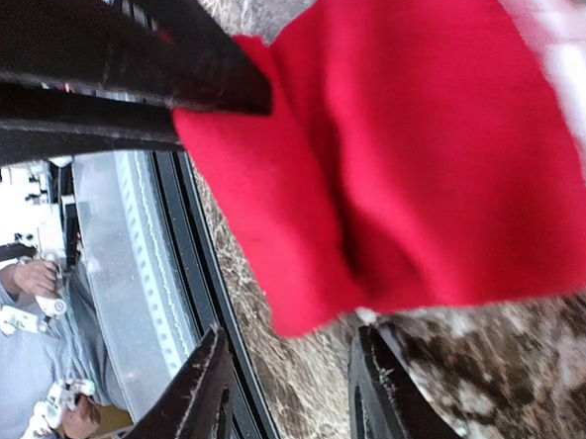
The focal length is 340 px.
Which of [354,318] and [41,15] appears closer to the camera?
[41,15]

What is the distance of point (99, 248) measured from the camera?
38.3 centimetres

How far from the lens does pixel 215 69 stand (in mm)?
66

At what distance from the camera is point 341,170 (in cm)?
7.5

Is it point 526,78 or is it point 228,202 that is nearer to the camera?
point 526,78

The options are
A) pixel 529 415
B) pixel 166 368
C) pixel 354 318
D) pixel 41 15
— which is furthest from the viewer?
pixel 166 368

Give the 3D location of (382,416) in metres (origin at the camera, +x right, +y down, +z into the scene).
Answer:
(0.016, 0.036, 0.053)

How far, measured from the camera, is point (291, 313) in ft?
0.233

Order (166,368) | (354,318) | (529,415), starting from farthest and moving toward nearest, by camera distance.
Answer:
1. (166,368)
2. (354,318)
3. (529,415)

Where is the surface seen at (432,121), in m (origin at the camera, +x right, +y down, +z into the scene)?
(0.028, -0.020, 0.062)

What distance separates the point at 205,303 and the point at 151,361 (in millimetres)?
153

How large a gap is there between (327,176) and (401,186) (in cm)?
1.9

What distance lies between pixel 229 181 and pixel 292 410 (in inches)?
3.95

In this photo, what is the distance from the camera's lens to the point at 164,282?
192mm

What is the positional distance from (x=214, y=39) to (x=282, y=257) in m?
0.051

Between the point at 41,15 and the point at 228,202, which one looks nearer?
the point at 41,15

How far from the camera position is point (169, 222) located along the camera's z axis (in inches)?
7.45

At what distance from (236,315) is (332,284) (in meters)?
0.087

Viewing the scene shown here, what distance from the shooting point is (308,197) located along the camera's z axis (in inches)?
2.79

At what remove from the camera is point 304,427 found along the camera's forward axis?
0.118 meters

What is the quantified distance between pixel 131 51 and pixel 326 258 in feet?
0.178

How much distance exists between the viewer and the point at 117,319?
362 mm

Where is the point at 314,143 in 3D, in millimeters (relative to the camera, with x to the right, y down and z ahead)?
(5, -18, 81)
